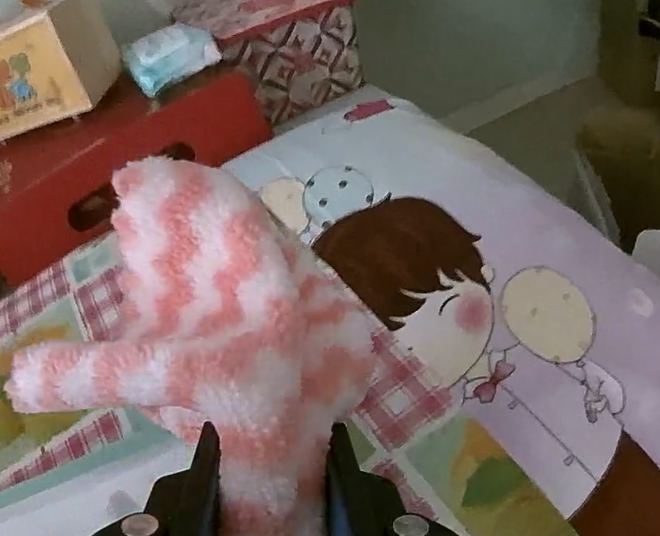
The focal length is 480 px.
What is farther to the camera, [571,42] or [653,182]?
[571,42]

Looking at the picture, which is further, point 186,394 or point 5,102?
point 5,102

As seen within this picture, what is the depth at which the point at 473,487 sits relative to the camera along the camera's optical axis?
0.707ft

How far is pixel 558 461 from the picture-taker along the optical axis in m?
0.213

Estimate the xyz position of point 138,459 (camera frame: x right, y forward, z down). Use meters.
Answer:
(-0.109, 0.242, 0.110)

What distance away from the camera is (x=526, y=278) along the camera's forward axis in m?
0.287

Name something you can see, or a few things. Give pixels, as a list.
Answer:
- pink fuzzy sock (230, 323)

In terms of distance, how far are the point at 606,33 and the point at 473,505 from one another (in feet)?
5.109

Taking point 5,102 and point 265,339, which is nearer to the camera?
point 265,339

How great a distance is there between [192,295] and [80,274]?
1.032 ft

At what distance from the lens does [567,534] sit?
187 millimetres

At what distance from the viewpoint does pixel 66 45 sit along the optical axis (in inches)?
16.11

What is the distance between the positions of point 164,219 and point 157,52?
1.517ft

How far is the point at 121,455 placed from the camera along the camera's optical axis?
237 mm

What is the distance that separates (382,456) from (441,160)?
0.242m

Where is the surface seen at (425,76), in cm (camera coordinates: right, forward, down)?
(21.9, 97.8, -42.1)

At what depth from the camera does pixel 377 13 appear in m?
0.823

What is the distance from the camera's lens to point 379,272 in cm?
31.6
